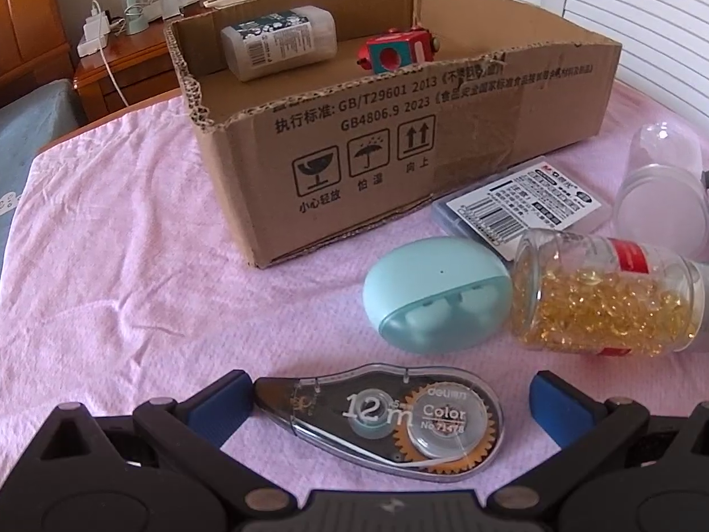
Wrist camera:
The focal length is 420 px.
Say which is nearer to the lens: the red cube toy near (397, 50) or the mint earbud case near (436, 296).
That's the mint earbud case.
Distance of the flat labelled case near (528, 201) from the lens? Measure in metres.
Approximately 0.207 m.
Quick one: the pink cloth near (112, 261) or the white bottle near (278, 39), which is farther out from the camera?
The white bottle is more distant.
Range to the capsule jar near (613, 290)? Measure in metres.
Approximately 0.132 m.
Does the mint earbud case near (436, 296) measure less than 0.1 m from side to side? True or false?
true
